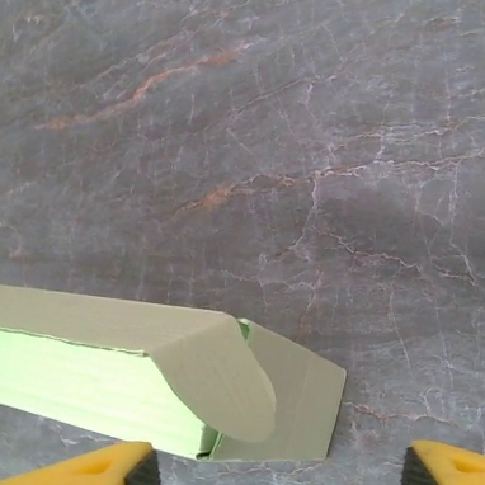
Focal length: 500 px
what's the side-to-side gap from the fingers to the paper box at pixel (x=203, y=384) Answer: 1.8 centimeters to the left
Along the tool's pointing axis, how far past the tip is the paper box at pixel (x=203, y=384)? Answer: 2.4 centimeters
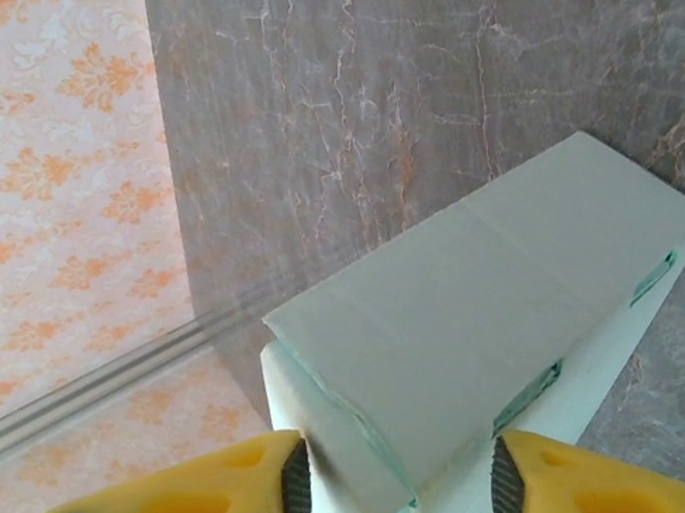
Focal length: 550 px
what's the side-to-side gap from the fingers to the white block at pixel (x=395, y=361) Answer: 0.1 centimeters to the left
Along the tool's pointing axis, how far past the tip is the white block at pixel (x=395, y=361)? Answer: 1.2 centimeters
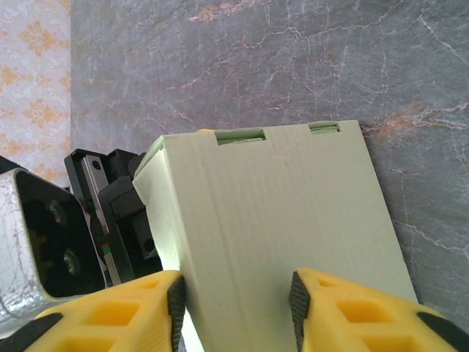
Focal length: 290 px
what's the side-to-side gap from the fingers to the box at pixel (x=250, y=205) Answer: 0.4 centimeters to the right
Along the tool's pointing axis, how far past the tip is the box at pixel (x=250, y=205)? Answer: 1.0 centimeters
